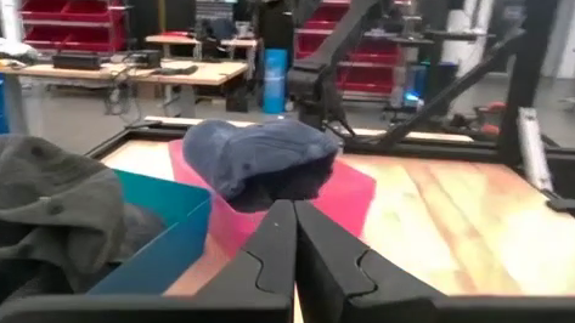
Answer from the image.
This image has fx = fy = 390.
how far is it pixel 90,275 to pixel 247,151
A. 42.9 cm
B. 10.3 cm
C. 21.1 cm
D. 5.1 cm
C
So how far away from us is pixel 247,6 in this picture?
A. 1724.4 cm
B. 736.9 cm
C. 481.7 cm
D. 1127.3 cm
C
How far back from the lens is pixel 66,200?
A. 26.1 cm
B. 17.8 cm
A
